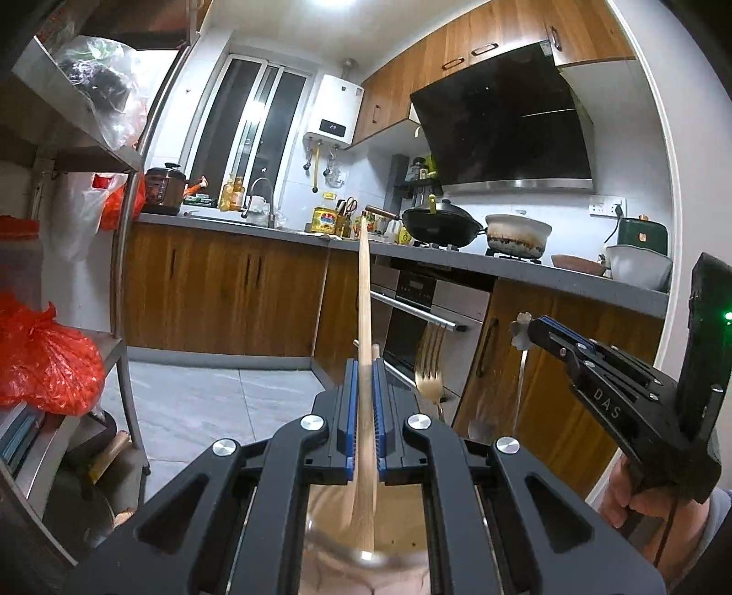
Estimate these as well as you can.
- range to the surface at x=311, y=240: 1.46 metres
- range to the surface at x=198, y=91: 1.25 metres
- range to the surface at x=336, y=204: 1.91 metres
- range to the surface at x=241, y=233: 1.28 metres
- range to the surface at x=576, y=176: 0.79 metres
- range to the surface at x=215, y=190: 1.72 metres
